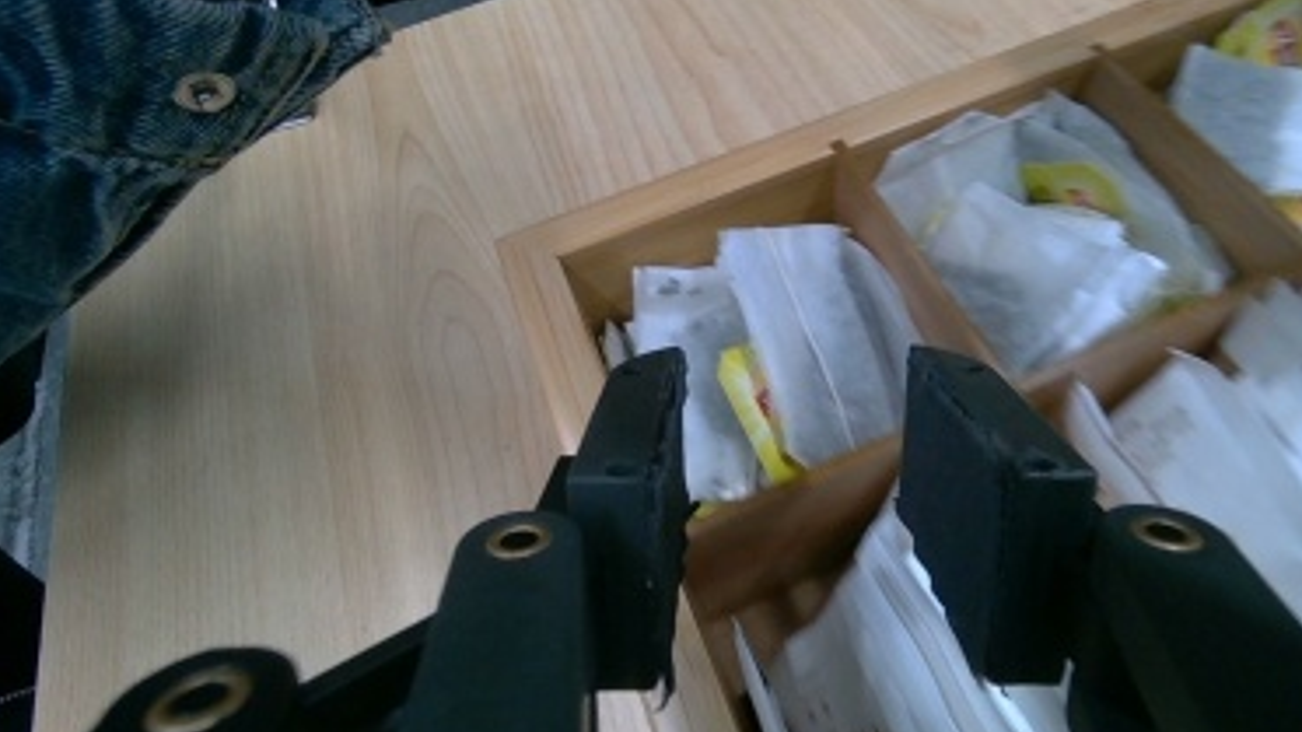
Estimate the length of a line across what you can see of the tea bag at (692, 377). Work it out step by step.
Actual size ≈ 5.0 cm
Edge pixels: (684, 271), (702, 498)
Size in pixels = √((702 - 684)² + (498 - 271)²) = 228 px
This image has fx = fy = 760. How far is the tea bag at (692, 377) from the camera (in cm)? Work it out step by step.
Depth = focal length · actual size / size in pixels = 760 · 5.0 / 228 = 16.7 cm
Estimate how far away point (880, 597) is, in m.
0.12
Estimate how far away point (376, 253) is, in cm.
26.9
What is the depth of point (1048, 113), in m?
0.18
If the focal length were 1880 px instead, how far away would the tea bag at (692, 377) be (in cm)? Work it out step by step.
Depth = focal length · actual size / size in pixels = 1880 · 5.0 / 228 = 41.2 cm
